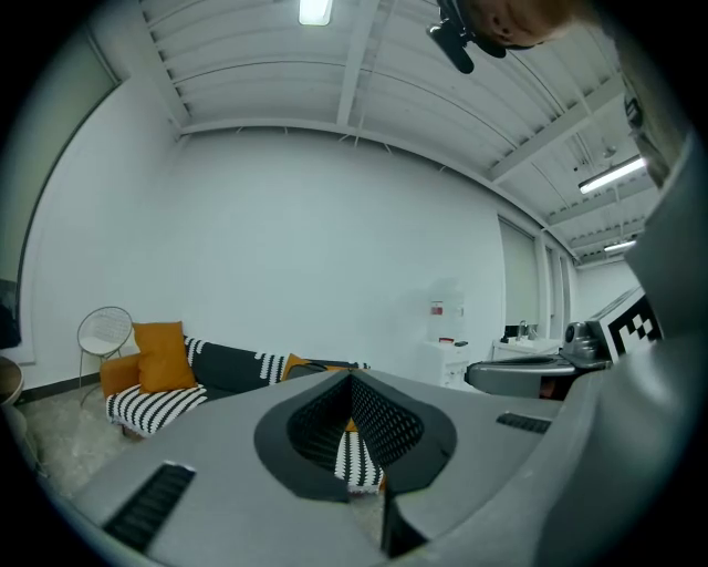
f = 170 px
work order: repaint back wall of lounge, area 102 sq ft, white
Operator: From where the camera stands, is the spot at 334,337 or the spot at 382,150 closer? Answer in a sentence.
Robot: It's the spot at 334,337.
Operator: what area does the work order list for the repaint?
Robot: 102 sq ft
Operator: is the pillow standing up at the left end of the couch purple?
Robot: no, it's orange
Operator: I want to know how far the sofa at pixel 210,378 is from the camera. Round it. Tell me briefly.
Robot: Depth: 87 centimetres.
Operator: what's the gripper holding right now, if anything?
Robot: it doesn't seem to be holding anything.
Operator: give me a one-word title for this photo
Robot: lounge
